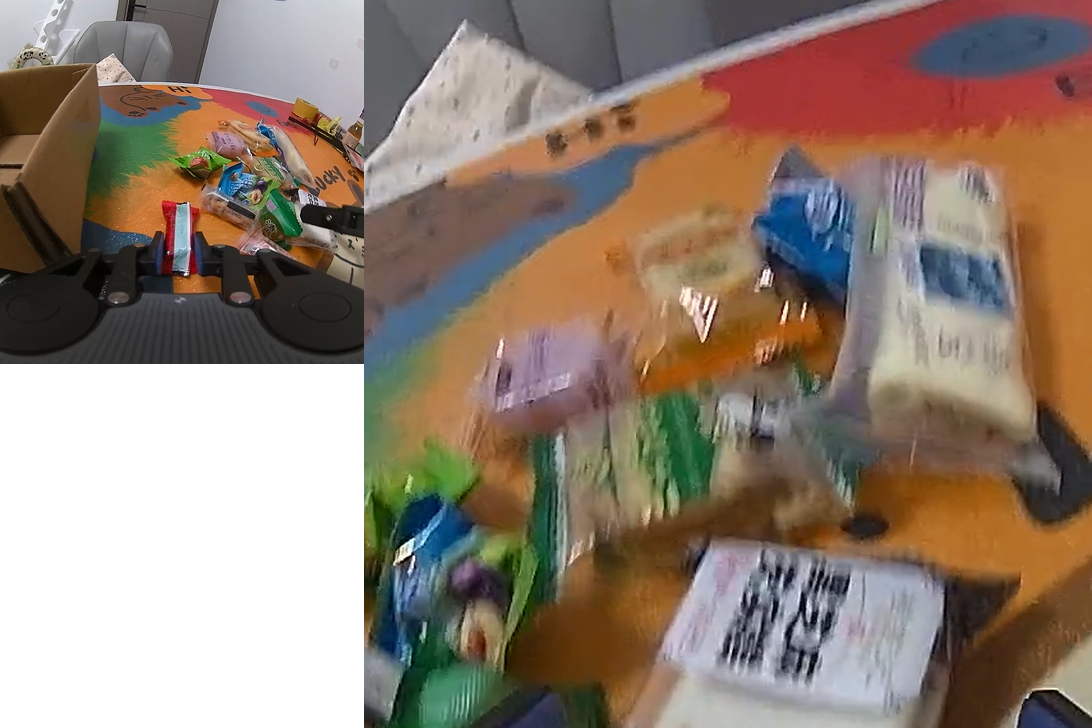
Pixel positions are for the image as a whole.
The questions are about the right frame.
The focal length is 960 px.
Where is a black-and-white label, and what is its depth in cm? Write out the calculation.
Location: (814, 627)
Edge pixels: (681, 605), (931, 646)
Size in pixels = √((931 − 681)² + (646 − 605)²) = 253 px
True size ≈ 4.0 cm
Distance = focal length × true size ÷ size in pixels = 960 × 4.0 ÷ 253 = 15.2 cm
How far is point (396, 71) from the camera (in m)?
0.96
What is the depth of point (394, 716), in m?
0.19
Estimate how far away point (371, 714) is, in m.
0.20
